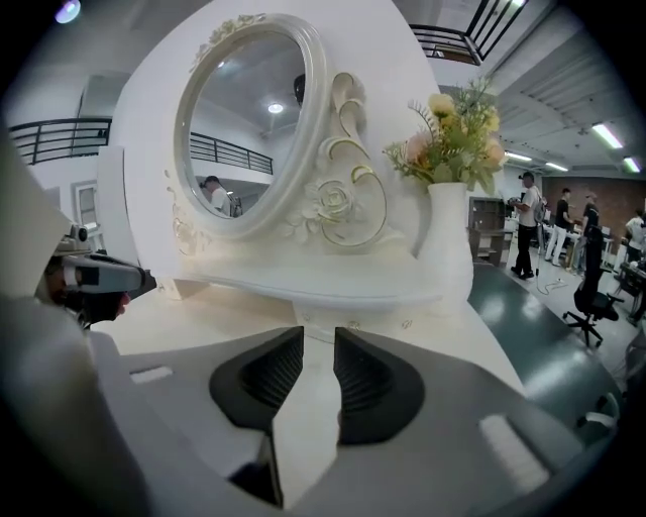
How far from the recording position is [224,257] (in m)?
0.408

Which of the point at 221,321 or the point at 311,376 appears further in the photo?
the point at 221,321

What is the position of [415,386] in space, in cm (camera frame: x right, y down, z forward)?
(3.6, 5.0, 4.3)

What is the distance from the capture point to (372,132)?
224mm

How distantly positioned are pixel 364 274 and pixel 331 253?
10.1cm

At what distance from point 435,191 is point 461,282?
0.155m

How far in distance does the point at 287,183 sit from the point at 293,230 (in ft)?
0.323

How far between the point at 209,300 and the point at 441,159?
0.601m

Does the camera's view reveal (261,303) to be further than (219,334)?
Yes

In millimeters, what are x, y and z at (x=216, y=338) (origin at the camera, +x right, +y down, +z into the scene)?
(-208, 164, 243)

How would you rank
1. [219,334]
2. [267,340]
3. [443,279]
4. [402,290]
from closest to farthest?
[267,340] < [402,290] < [443,279] < [219,334]

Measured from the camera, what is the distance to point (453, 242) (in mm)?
197

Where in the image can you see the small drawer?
(380,326)

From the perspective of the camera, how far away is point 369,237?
0.275 meters

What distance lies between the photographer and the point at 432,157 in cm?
16.9

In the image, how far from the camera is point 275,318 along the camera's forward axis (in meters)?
0.297

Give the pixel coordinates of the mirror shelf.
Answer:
(302, 287)

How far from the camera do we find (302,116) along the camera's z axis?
0.727 ft

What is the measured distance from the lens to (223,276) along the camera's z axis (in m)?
0.277
